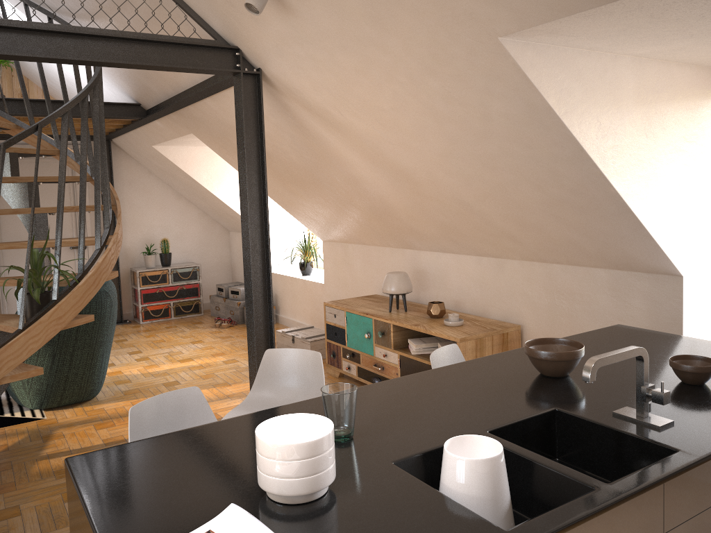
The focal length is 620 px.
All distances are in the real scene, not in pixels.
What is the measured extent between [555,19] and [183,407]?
201 cm

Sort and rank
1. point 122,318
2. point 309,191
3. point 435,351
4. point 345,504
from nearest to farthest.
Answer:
point 345,504 → point 435,351 → point 309,191 → point 122,318

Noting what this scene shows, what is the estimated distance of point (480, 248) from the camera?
4421 mm

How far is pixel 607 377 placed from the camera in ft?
7.06

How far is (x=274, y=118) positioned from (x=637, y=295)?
104 inches

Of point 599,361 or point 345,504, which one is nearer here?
point 345,504

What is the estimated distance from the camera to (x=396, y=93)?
10.6 ft

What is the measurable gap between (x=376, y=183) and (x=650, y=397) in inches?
114

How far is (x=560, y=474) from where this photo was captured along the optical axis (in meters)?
1.47

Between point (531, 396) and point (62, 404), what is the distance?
13.3ft

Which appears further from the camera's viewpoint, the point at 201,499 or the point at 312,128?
the point at 312,128

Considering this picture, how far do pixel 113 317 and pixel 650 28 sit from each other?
4.29m

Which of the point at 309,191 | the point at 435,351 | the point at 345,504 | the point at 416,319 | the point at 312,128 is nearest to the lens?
the point at 345,504

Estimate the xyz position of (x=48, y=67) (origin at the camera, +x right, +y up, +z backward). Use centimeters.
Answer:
(-321, 181, -644)

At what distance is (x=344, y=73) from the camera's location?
3337 mm

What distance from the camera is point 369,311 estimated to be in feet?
16.2

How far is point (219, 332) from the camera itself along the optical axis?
284 inches

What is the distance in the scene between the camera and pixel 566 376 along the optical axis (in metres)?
2.18

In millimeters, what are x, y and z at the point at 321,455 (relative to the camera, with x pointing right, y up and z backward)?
(-74, -475, -1357)

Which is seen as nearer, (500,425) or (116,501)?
(116,501)

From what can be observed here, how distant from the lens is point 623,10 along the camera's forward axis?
6.99ft

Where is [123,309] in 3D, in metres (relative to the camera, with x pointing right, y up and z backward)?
(-3.05, -0.91, -8.11)

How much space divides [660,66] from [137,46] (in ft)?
9.17
